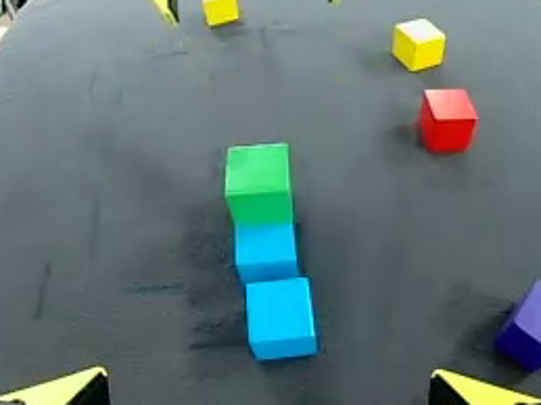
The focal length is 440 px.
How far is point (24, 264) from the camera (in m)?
0.27
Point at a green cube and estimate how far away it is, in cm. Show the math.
Pixel: (257, 186)
Edge pixels: (260, 145), (260, 222)
Apparent span = 222 − 145 = 77 px
Actual span ≈ 3.8 cm
Distance from the camera = focal length × actual span ÷ apparent span = 440 × 3.8 ÷ 77 = 21.7 cm
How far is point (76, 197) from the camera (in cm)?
29.7
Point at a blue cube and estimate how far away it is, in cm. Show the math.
Pixel: (280, 326)
Edge pixels: (276, 280), (285, 357)
Apparent span = √((285 − 276)² + (357 − 280)²) = 78 px
Actual span ≈ 3.7 cm
Distance from the camera = focal length × actual span ÷ apparent span = 440 × 3.7 ÷ 78 = 20.9 cm
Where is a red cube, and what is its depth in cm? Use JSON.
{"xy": [448, 122], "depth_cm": 25.9}
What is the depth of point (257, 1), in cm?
42.2
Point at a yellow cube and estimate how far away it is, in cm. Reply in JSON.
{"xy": [420, 44], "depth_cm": 30.8}
